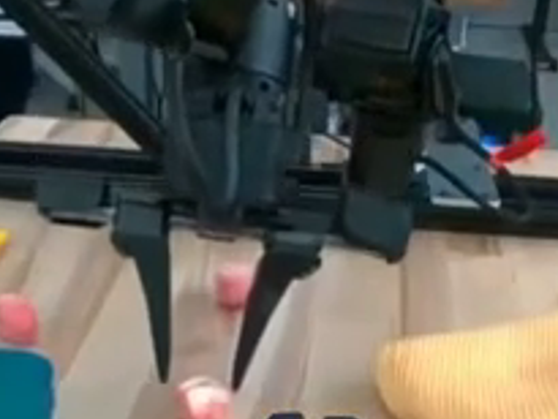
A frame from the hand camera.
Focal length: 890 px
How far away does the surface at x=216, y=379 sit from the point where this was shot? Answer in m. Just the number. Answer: 0.482
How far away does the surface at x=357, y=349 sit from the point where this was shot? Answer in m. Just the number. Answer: 0.516
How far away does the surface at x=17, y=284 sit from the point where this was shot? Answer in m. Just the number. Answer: 0.569
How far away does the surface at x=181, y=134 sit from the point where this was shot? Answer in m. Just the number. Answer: 0.393
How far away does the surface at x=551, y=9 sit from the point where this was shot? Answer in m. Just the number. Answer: 4.610
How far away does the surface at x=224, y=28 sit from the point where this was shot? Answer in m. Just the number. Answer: 0.393
